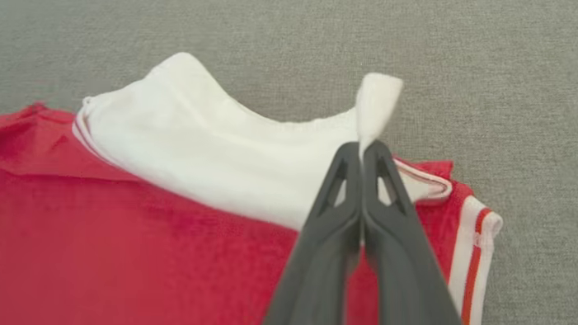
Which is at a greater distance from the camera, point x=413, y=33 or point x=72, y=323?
Point x=413, y=33
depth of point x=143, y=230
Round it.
0.21 m
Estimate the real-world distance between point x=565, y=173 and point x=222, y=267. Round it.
0.16 m
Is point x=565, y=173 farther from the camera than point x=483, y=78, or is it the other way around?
Point x=483, y=78
